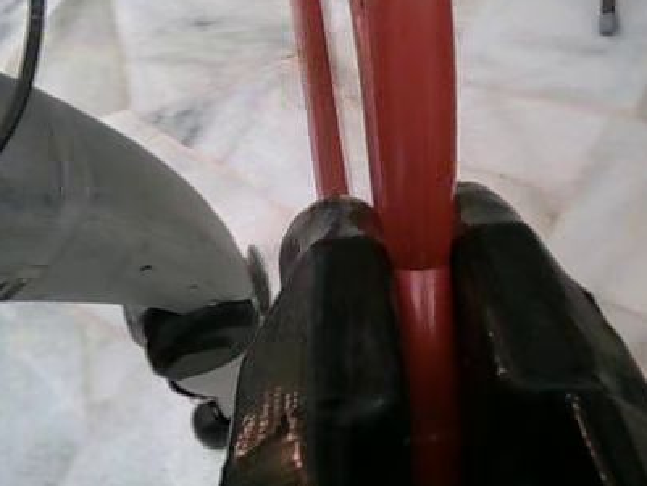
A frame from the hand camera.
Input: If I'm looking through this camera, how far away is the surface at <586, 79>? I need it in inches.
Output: 37.0
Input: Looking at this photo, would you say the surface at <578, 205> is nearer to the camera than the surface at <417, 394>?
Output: nope
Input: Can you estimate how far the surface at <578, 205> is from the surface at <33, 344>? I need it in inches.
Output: 30.4
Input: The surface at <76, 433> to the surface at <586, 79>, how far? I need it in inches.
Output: 33.8
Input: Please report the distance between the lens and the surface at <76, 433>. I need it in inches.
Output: 33.4
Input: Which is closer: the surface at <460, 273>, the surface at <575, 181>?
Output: surface at <460, 273>
